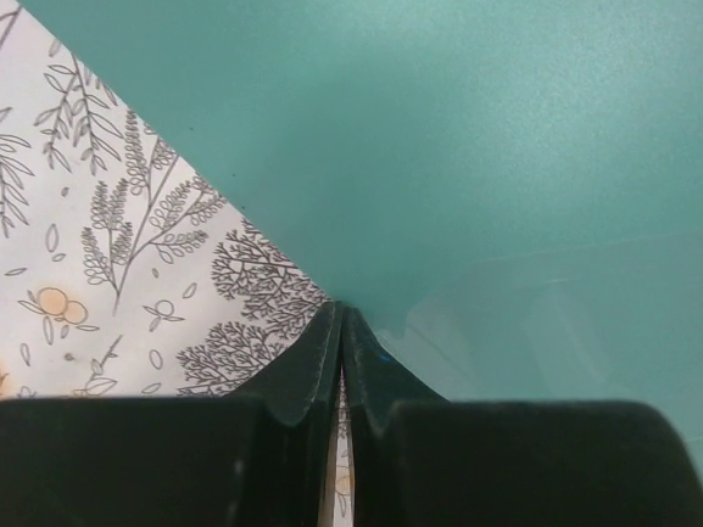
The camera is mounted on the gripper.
The picture puts point (x=399, y=239) at a depth of 0.143 metres.
Point (x=246, y=286) and point (x=399, y=239) sit about 0.049 metres from each other.
The 3D distance between point (x=540, y=298) and point (x=1, y=174) comes to 0.166 metres.
Point (x=46, y=363) is farther from the camera than point (x=1, y=174) by 0.024 metres.
Of point (x=246, y=286) and point (x=219, y=62), the one farther from the camera is point (x=246, y=286).
Relative to the camera, point (x=540, y=298) sits at a depth of 0.149 metres.
